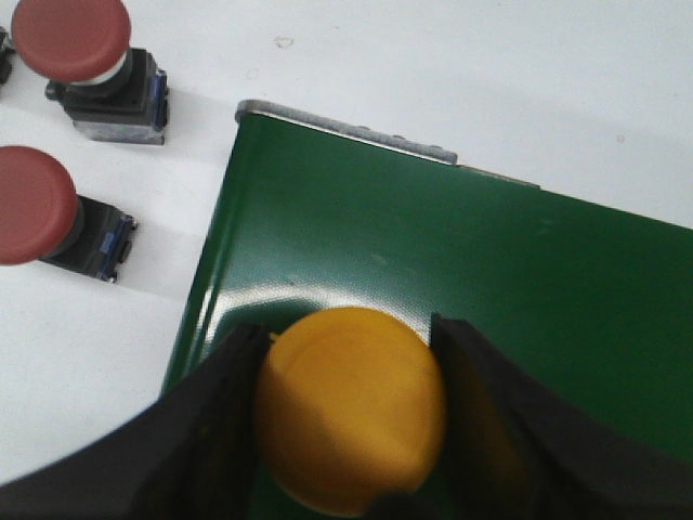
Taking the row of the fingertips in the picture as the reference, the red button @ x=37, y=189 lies above it.
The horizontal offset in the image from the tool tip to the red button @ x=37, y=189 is 0.096 metres left.
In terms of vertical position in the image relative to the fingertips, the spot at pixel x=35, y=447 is further down.
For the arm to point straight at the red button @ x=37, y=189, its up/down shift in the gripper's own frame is 0.027 metres up.
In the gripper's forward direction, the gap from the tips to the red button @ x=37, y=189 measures 0.067 metres.
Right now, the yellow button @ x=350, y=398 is 0.014 metres from the gripper tips.
